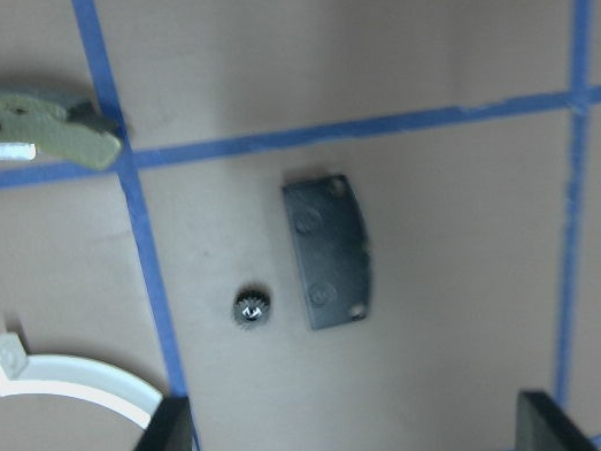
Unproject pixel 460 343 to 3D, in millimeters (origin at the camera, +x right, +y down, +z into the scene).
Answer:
(99, 73, 329)

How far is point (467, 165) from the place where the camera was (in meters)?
0.29

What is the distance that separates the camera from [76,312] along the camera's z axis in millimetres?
305

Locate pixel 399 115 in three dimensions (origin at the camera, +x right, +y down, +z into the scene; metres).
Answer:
(0.051, -0.057, 0.275)

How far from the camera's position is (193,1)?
0.25m

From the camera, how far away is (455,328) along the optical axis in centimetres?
32.5

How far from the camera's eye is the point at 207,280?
0.30m

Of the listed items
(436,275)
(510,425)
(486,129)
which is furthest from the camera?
(510,425)

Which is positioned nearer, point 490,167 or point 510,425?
point 490,167

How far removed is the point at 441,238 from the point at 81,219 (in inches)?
7.80

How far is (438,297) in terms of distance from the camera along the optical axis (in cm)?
31.6

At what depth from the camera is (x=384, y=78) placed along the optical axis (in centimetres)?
26.8

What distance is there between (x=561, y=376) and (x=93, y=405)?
0.29m

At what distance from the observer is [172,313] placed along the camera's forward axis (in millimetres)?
309

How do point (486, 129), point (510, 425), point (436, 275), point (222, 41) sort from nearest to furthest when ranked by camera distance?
1. point (222, 41)
2. point (486, 129)
3. point (436, 275)
4. point (510, 425)

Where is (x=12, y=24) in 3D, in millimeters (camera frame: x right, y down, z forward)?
(-135, -94, 248)

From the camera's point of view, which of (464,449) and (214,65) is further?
(464,449)

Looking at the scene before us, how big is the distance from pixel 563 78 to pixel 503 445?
242mm

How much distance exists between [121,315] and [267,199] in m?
0.11

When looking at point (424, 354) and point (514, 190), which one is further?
point (424, 354)

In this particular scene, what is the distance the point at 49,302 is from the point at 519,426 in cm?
25.5

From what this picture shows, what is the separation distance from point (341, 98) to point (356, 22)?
3.7 cm

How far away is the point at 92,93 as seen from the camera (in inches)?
10.32
